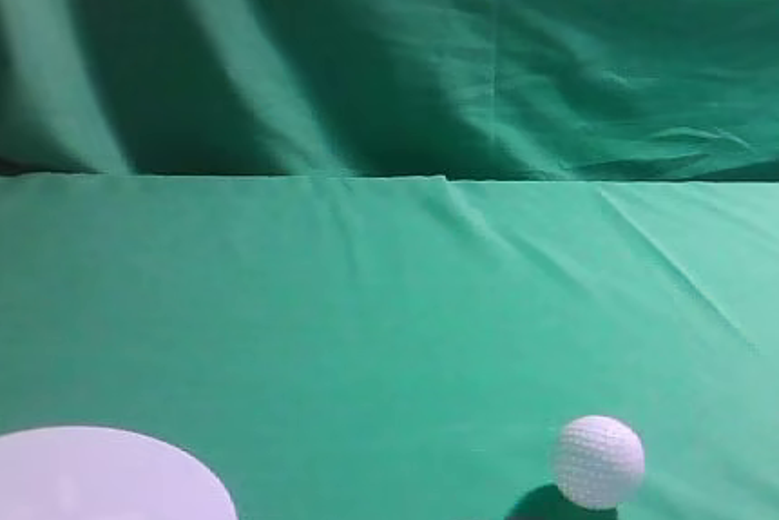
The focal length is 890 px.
Question: Would a ruler show the ball as wider than 0.08 meters?
Answer: no

Question: What's the z-distance of the ball from the camera (meters)? Round it. Digits only.
Answer: 0.37

